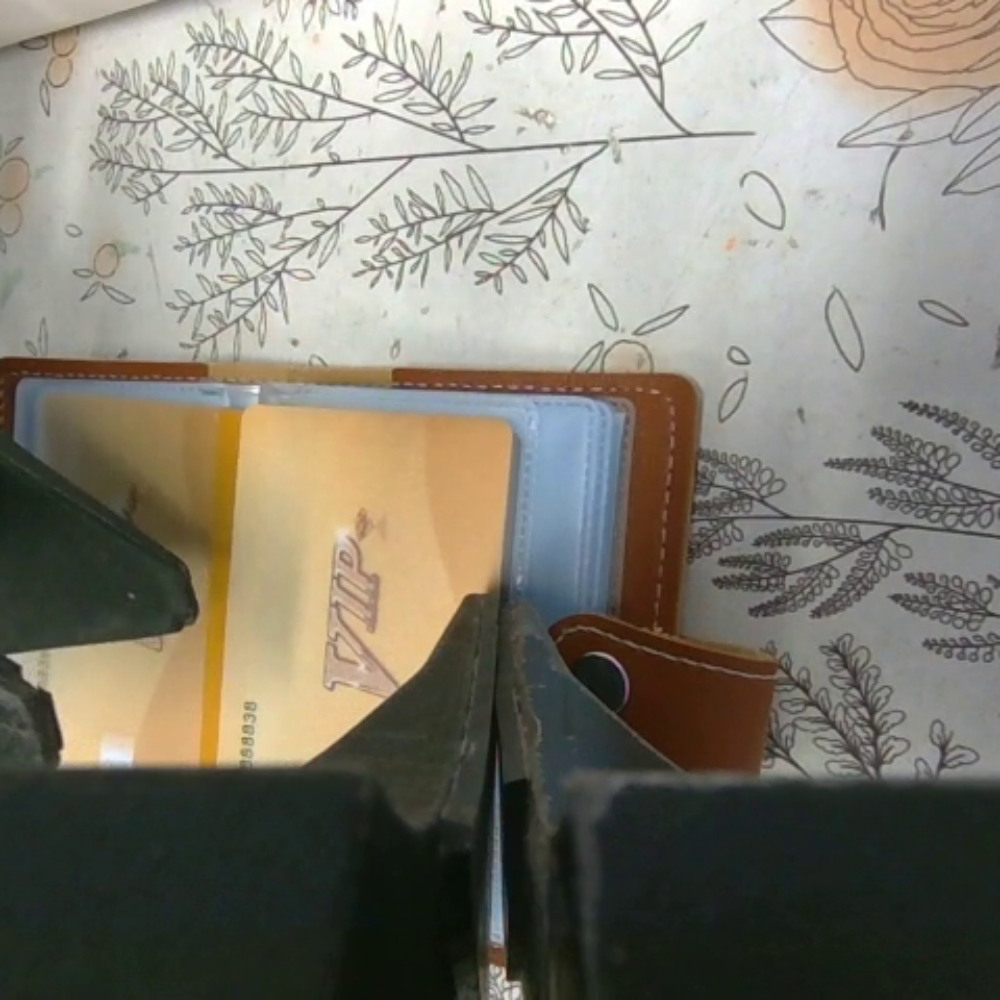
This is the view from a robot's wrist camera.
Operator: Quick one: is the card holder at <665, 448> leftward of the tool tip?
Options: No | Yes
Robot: No
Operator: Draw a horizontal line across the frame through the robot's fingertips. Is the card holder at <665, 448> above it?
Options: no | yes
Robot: yes
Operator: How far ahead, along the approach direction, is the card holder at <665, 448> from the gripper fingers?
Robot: 1.8 cm
